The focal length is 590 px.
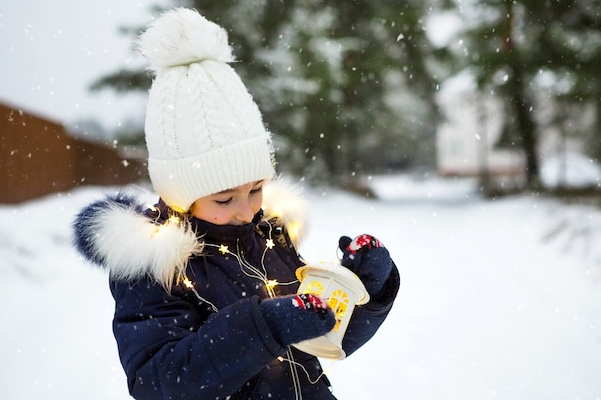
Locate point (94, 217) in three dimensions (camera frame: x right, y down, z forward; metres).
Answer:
(-0.57, 0.05, 1.65)

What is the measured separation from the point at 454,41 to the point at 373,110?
3289 millimetres

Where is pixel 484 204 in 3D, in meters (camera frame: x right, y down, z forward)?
(4.21, 0.10, 13.62)

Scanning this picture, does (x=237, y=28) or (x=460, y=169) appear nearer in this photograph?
(x=237, y=28)

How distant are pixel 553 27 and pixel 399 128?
1093cm

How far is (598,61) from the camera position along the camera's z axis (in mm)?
10060

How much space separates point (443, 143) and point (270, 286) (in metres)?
34.0

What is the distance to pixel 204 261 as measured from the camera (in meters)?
1.58

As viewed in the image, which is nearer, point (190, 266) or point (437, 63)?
point (190, 266)

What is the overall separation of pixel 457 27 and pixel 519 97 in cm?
237

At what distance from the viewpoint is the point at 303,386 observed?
1.60 meters

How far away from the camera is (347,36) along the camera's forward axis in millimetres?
13737

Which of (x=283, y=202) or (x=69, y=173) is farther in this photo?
(x=69, y=173)

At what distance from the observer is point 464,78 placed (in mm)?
12643

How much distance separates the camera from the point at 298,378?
5.22 feet

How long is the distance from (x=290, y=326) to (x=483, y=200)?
13871 millimetres

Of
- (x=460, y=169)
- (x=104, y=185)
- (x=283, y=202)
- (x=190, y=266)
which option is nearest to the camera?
(x=190, y=266)

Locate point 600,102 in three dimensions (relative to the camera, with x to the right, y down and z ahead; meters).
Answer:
(5.44, -1.77, 10.82)

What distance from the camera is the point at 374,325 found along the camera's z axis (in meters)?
1.70

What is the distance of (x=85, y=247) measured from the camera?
5.32ft

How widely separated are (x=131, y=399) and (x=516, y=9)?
10541 millimetres

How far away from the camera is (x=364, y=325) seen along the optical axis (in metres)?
1.69

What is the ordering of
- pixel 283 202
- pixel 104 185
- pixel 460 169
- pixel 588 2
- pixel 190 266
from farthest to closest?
pixel 460 169, pixel 104 185, pixel 588 2, pixel 283 202, pixel 190 266
